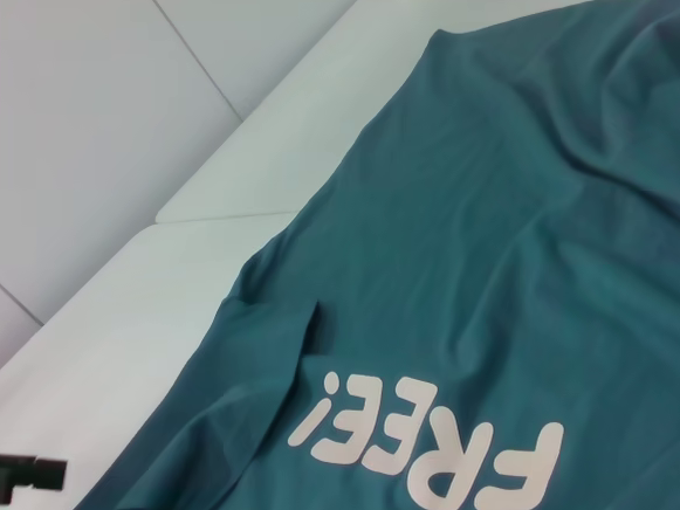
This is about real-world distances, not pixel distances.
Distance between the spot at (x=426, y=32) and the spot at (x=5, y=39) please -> 481 millimetres.
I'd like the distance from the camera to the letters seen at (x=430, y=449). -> 342 millimetres.
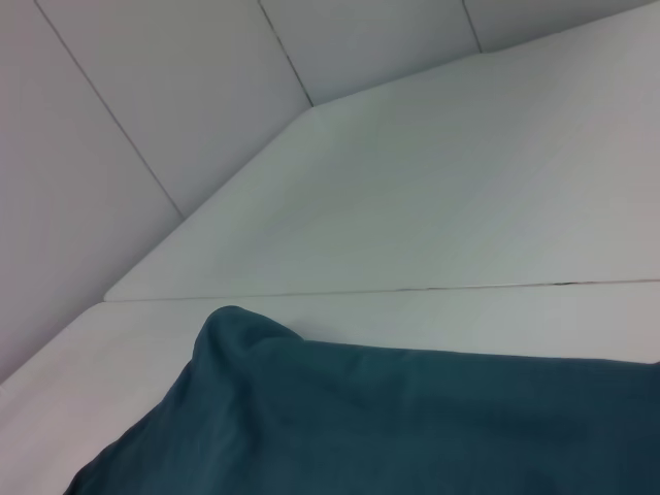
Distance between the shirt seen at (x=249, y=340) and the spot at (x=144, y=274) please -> 448 millimetres.
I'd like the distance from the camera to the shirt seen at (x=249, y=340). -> 512 millimetres.
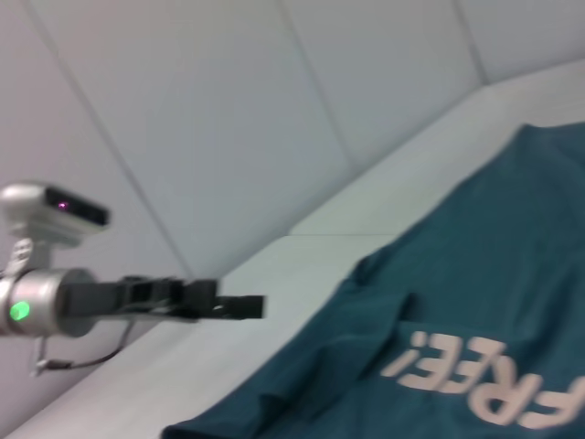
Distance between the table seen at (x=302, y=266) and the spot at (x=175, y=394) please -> 251 millimetres.
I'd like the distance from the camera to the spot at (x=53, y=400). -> 834 millimetres.
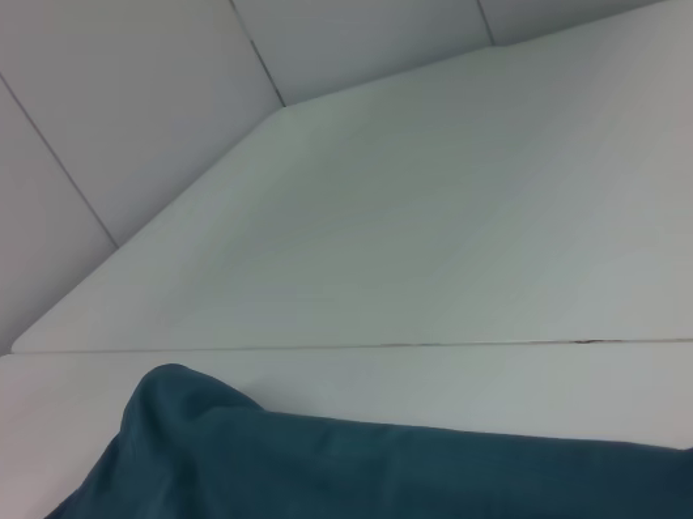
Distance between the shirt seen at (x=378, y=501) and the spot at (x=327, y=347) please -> 204 millimetres.
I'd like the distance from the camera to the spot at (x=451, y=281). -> 571 millimetres.
